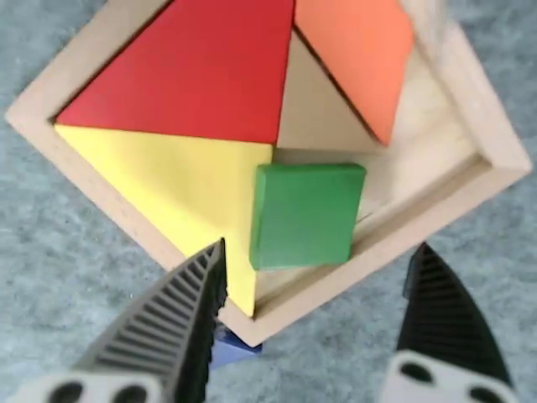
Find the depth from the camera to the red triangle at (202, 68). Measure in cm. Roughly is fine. roughly 11 centimetres
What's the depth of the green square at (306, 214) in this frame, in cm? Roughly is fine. roughly 13 centimetres
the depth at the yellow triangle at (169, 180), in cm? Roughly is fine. roughly 13 centimetres
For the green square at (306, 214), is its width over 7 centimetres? no
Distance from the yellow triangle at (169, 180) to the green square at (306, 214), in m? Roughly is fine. roughly 0.05 metres
